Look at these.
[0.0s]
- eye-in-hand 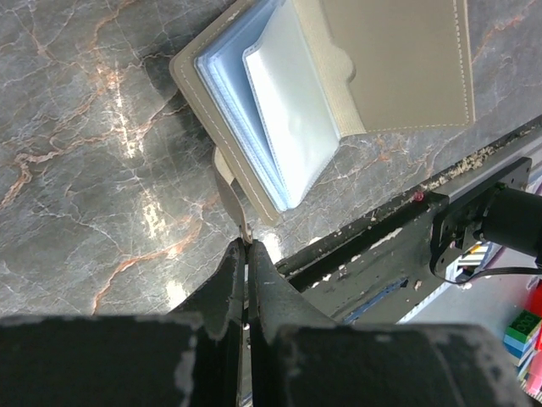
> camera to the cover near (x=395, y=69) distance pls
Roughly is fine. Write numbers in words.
nineteen centimetres
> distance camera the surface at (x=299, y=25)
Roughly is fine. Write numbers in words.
eighteen centimetres
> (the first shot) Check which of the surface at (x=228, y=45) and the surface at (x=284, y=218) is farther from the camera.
the surface at (x=284, y=218)
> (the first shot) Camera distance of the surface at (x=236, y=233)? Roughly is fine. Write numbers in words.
twenty-two centimetres
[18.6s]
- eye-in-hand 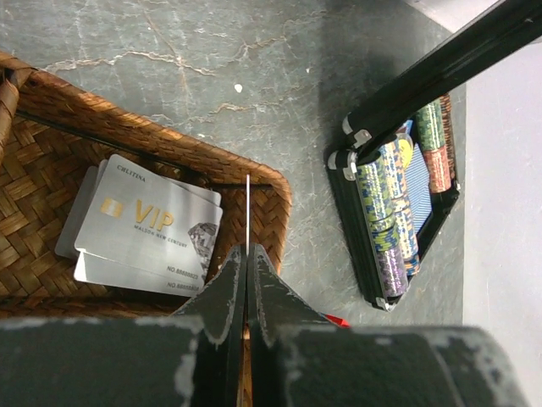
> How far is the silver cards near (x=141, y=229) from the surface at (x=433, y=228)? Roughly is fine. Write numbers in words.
forty-six centimetres
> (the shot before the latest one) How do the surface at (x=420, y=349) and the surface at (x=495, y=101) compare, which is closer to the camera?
the surface at (x=420, y=349)
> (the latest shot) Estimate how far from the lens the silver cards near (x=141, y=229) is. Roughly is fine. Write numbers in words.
twenty centimetres
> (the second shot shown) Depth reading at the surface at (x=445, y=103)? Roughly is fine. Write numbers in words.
fifty-three centimetres
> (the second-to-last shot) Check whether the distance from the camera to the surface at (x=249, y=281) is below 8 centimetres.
no
